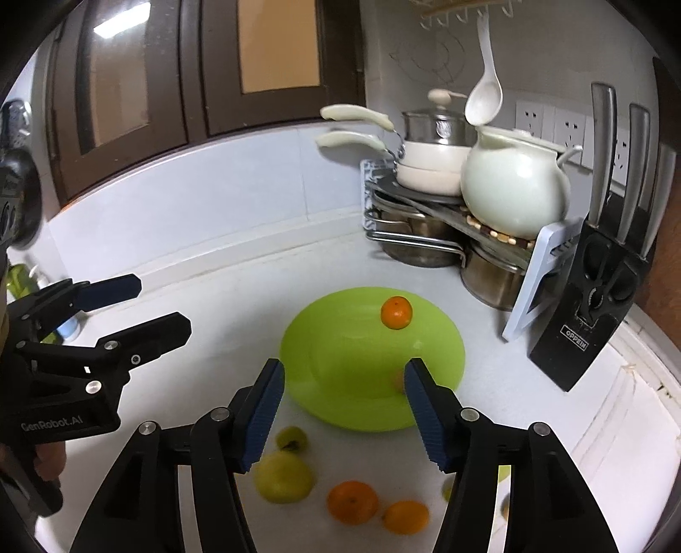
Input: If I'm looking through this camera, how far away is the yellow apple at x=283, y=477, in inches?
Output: Around 6 inches
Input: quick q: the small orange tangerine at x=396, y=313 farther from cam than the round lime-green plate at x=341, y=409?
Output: Yes
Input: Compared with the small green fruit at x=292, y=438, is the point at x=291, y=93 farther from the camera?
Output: Yes
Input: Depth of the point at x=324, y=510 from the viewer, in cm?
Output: Around 17 centimeters
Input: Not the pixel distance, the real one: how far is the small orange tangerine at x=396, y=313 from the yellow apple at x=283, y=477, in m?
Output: Around 0.23 meters
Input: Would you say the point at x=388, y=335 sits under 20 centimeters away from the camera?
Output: No
